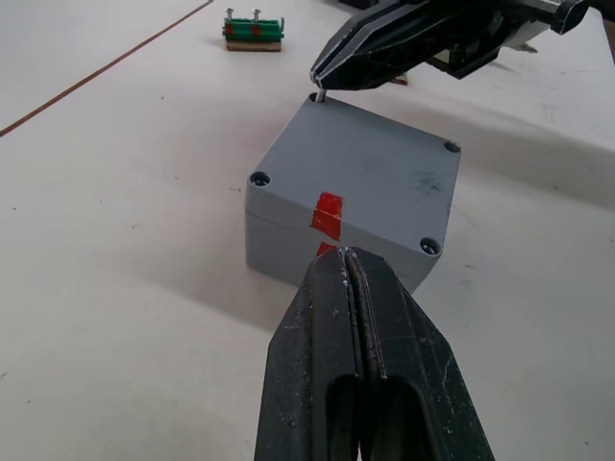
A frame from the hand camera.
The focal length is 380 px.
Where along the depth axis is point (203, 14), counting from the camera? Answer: roughly 319 mm
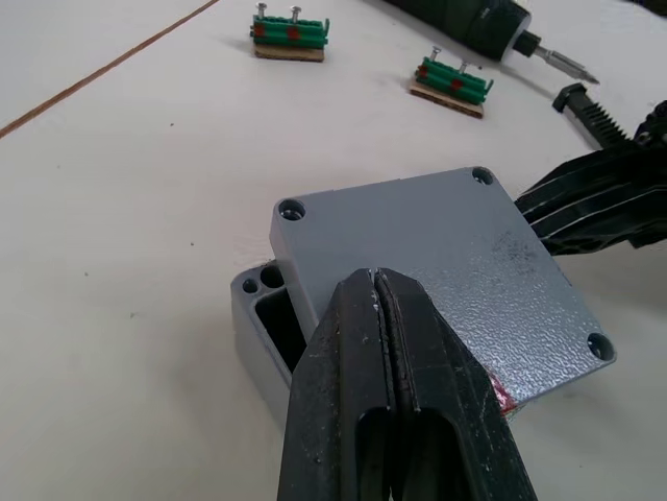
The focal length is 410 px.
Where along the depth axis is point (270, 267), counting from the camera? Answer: roughly 118 mm
